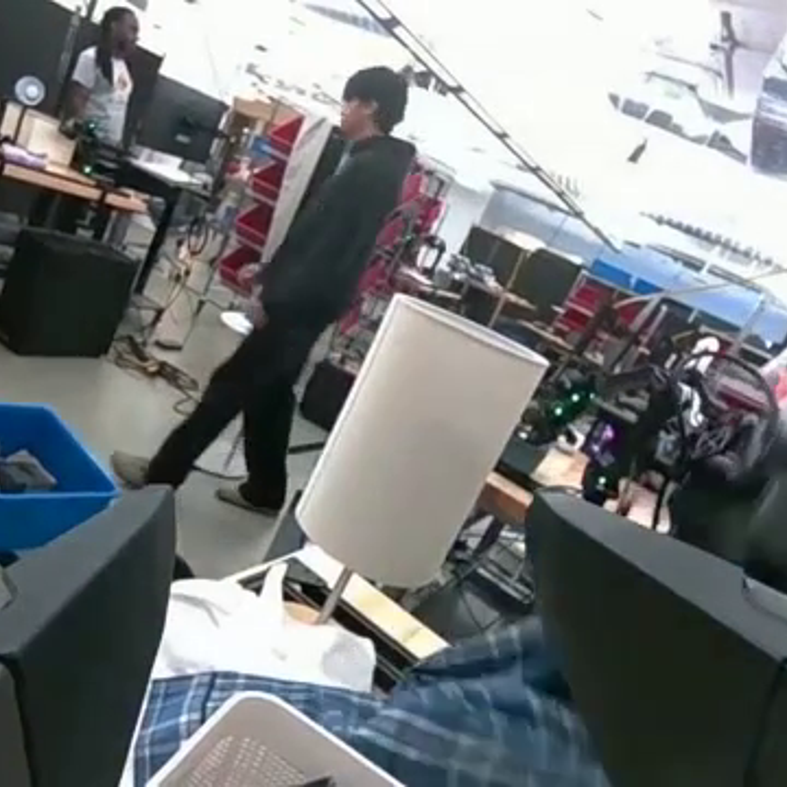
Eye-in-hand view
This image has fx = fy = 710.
The true width of the white cylinder near (447, 381) is 14.3 cm.
Taking its longest dimension, the white cylinder near (447, 381) measures about 25.0 cm.
The white cylinder near (447, 381) has a depth from the camera of 60.7 cm.
